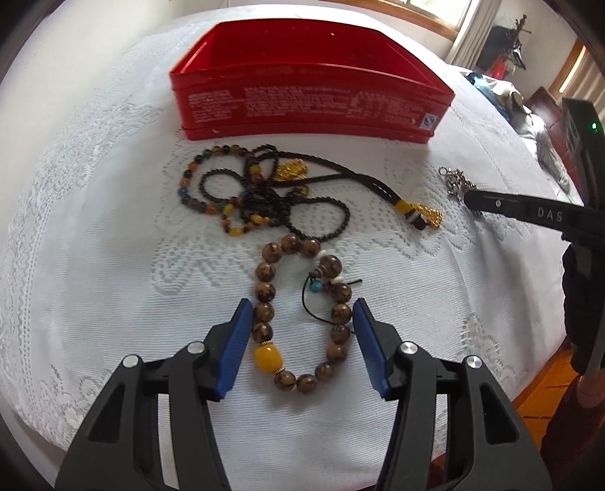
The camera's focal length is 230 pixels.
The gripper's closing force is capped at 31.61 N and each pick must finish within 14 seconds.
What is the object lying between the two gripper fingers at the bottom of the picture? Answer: A brown beaded bracelet
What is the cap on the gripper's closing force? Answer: 31.61 N
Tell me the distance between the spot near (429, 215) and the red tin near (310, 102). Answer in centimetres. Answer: The estimated distance from the red tin near (310, 102) to the spot near (429, 215) is 12.8 centimeters.
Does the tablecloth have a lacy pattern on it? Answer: Yes, the tablecloth has a lacy pattern.
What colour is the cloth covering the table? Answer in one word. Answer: White
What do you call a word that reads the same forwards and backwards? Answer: A palindrome
